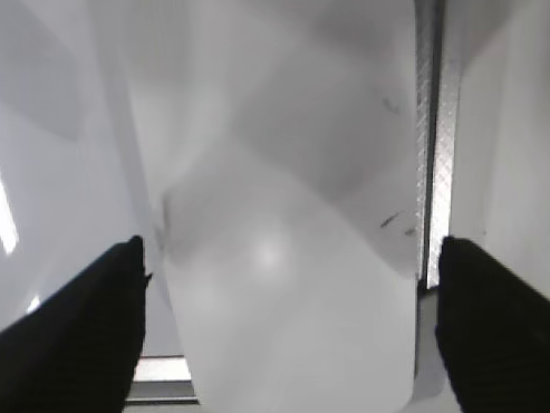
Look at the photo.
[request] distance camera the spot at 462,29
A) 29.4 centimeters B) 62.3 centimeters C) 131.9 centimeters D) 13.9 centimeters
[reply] D
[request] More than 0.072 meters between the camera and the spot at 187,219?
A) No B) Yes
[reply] B
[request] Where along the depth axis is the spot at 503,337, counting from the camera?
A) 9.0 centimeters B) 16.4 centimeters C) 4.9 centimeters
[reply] A
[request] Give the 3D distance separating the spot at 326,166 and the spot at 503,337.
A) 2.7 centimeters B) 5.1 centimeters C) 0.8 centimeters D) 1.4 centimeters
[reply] B
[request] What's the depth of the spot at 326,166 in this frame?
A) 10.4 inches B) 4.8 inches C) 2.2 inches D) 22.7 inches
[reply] B
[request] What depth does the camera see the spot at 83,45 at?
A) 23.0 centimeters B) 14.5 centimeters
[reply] B
